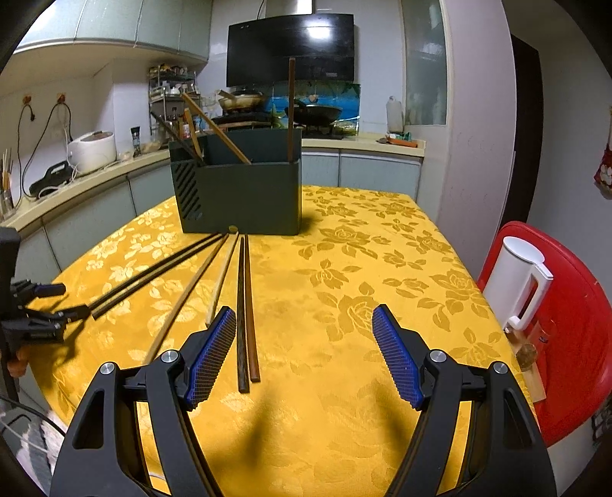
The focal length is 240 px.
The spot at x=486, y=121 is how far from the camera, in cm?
55.3 cm
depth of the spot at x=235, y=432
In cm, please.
11.7 cm
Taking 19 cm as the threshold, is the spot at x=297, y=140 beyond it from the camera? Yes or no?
Yes
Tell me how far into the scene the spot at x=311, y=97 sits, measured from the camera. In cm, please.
111.8 cm
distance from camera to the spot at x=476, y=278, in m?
0.856 m
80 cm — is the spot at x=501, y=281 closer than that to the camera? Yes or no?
Yes
